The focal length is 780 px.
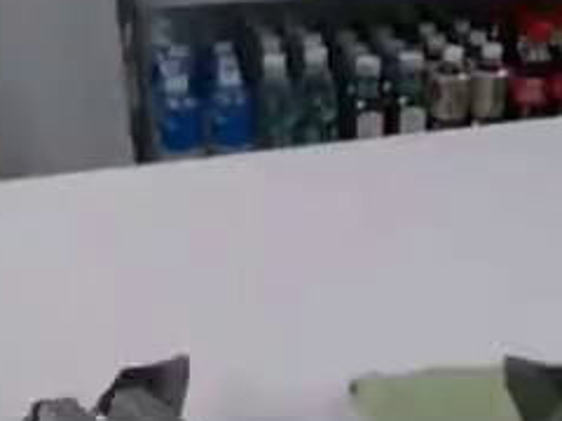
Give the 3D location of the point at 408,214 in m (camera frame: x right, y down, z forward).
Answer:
(0.062, 0.001, 0.371)

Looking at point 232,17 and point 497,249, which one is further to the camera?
point 232,17

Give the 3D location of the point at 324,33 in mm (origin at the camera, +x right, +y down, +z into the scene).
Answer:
(76, -306, 1326)

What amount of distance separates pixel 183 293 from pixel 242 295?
0.02 meters

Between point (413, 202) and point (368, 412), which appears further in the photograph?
point (413, 202)

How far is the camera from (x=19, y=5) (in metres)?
1.60

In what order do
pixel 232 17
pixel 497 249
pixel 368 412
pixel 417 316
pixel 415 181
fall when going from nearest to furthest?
1. pixel 368 412
2. pixel 417 316
3. pixel 497 249
4. pixel 415 181
5. pixel 232 17

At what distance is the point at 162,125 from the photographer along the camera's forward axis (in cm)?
119.0

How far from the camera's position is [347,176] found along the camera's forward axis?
1.331 feet

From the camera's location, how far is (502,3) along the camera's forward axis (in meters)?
1.38

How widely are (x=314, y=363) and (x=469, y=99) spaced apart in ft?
3.46

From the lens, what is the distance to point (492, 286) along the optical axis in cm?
31.9

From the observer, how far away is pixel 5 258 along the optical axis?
0.34 m

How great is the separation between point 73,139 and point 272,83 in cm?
75.0

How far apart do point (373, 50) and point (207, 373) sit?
3.610 ft

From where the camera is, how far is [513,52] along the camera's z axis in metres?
1.27

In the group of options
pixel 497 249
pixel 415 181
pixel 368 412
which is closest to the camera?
pixel 368 412

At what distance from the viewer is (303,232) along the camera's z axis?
0.36m

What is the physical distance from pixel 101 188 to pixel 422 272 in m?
0.17

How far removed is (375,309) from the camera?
307 millimetres

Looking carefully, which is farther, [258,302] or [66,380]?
[258,302]

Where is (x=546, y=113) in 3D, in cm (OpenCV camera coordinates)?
(45.9, -16.8, 131.2)

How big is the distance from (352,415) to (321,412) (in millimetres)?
10
